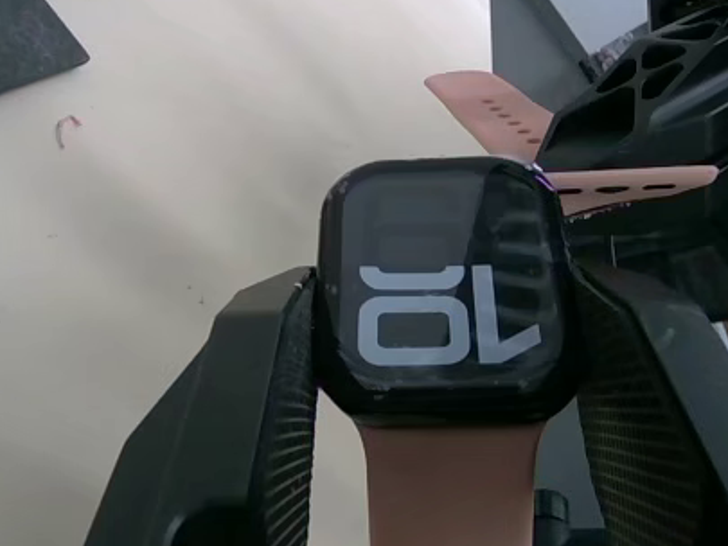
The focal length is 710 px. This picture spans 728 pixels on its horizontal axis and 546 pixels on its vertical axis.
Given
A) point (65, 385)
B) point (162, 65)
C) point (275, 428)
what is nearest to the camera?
point (275, 428)

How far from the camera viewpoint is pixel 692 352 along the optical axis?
0.069m

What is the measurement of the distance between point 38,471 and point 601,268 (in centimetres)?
10.4

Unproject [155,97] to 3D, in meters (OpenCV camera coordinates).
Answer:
(-0.058, -0.049, 0.196)

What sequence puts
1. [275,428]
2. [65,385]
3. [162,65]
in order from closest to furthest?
[275,428] < [65,385] < [162,65]

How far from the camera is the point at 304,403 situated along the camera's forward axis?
0.285 ft

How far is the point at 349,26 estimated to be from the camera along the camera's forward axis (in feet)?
1.025

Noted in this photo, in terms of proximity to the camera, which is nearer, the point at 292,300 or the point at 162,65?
the point at 292,300

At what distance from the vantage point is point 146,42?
0.202 m

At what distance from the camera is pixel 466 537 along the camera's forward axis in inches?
3.84

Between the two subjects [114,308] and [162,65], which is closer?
[114,308]

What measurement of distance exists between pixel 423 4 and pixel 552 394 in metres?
0.363

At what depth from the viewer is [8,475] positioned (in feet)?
0.417

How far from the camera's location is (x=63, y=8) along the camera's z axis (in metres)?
0.182

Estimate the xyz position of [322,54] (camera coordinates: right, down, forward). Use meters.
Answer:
(-0.017, -0.088, 0.280)

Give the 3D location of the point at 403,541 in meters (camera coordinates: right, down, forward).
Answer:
(0.005, 0.036, 0.099)

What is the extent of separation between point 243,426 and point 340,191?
0.146 ft

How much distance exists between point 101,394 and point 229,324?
0.078 metres

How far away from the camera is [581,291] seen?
0.295ft

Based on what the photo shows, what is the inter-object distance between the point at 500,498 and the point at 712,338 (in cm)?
3.8

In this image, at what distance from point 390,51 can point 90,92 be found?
19.0 centimetres

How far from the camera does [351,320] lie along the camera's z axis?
91mm

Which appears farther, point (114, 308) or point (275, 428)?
point (114, 308)
